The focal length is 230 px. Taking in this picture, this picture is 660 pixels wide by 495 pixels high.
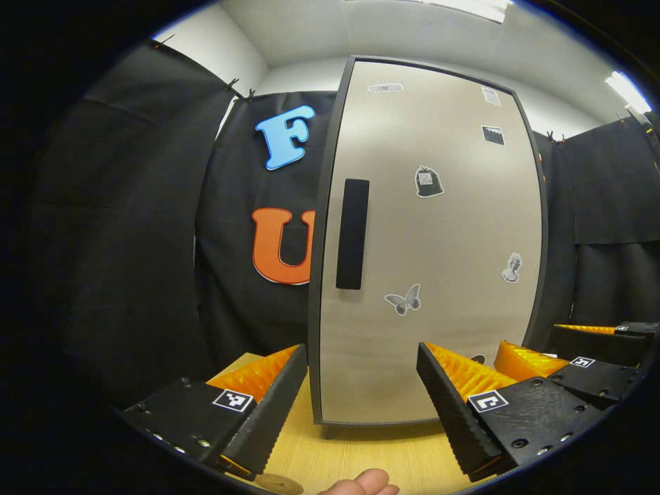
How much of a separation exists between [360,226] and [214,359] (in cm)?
96.4

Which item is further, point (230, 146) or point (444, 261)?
point (230, 146)

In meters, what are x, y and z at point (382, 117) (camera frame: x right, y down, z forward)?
(0.072, -0.235, 0.294)

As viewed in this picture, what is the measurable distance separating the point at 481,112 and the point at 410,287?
1.243 feet

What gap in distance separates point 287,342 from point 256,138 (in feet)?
3.093

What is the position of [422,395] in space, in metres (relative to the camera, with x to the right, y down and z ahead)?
(0.139, 0.281, 0.274)

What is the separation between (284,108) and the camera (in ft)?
2.797

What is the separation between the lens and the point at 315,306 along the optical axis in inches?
11.64

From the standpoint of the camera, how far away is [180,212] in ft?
2.311

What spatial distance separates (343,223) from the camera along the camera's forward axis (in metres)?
0.284

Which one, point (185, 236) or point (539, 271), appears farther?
point (185, 236)

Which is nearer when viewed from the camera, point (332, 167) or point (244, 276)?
point (332, 167)

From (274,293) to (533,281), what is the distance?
29.27 inches

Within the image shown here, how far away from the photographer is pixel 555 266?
63.7cm

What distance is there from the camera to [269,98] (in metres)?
0.867

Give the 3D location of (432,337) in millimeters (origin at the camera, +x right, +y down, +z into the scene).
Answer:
(142, 149, 273)

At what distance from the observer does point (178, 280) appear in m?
0.702

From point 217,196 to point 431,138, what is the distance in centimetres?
80.3

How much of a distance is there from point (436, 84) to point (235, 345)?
1.119 m

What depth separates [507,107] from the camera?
0.840 ft

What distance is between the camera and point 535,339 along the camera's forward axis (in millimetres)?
636
